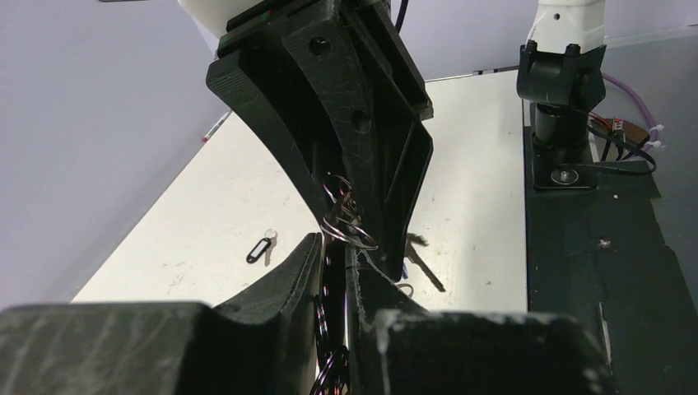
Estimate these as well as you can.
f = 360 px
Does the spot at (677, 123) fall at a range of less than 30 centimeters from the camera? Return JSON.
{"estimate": false}
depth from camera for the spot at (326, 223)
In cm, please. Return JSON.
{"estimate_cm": 16.1}
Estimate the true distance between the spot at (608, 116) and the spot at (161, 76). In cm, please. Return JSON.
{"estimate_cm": 87.2}
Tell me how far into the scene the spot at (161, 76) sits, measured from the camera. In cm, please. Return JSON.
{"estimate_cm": 80.7}
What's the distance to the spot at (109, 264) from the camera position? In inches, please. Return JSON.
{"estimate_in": 25.5}
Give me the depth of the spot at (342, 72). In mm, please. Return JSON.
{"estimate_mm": 132}
